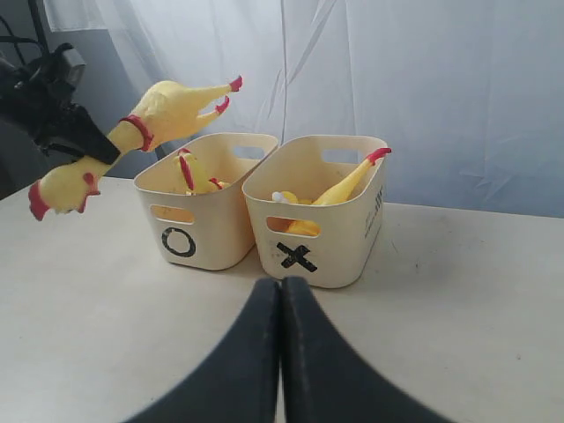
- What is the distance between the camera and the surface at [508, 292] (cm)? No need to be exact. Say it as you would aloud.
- Fifty-seven centimetres.
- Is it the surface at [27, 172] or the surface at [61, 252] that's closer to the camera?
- The surface at [61, 252].
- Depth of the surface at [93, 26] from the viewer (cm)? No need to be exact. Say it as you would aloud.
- One hundred twenty centimetres.
